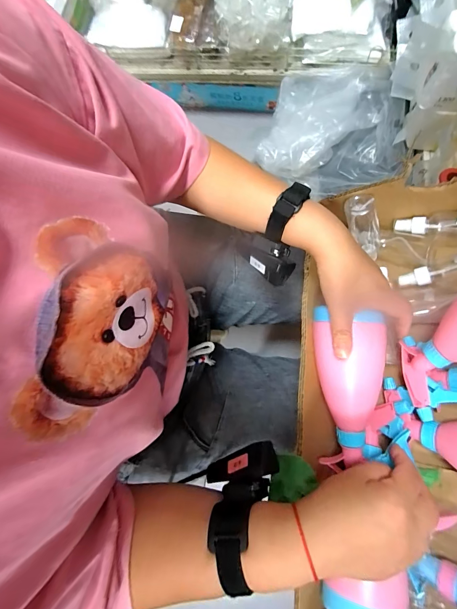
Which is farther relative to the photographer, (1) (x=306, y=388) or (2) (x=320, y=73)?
(2) (x=320, y=73)

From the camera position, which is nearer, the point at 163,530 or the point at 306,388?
the point at 163,530

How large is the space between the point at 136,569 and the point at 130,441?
0.130 metres

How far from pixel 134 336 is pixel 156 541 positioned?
0.630 feet

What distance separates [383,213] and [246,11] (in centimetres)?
69.7

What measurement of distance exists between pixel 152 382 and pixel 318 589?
0.288 metres

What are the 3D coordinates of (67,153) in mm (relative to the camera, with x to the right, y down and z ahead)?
(-99, -100, 200)

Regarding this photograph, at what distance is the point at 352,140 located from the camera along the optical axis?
770 mm

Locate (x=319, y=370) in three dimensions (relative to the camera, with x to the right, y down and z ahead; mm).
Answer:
(112, 70, 357)

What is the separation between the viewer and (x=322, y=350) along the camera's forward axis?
352mm

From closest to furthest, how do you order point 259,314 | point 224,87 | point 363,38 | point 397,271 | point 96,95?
1. point 96,95
2. point 397,271
3. point 259,314
4. point 363,38
5. point 224,87

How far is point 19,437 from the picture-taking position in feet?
0.625

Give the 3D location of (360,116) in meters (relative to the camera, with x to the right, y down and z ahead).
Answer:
(0.369, -0.526, 0.732)

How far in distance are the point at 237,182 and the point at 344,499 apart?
1.040 ft

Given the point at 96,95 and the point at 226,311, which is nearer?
the point at 96,95

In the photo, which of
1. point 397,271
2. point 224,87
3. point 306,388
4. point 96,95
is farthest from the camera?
point 224,87

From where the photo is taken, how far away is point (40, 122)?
6.90 inches

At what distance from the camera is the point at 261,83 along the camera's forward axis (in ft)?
2.764

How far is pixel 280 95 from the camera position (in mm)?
815

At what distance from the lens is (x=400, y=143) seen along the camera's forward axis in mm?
705

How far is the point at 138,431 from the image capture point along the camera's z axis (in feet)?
0.855

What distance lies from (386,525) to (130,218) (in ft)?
1.036

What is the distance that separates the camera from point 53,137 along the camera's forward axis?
187 millimetres
